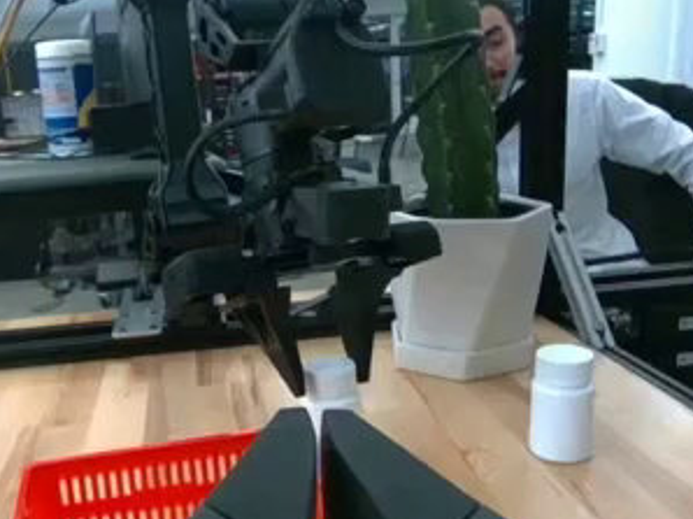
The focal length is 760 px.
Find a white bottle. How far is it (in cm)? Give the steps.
Position in the image: (563, 361)
Edge pixels: (560, 345), (560, 461)
Size in pixels = 461 - 345 = 116 px
True size ~ 7.5 cm
Distance from the camera = focal length * true size / size in pixels = 760 * 7.5 / 116 = 49.1 cm
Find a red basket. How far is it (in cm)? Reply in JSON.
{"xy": [105, 503], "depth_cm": 41.1}
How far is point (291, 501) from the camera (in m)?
0.075
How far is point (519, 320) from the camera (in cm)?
62.2
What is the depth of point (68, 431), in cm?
56.2
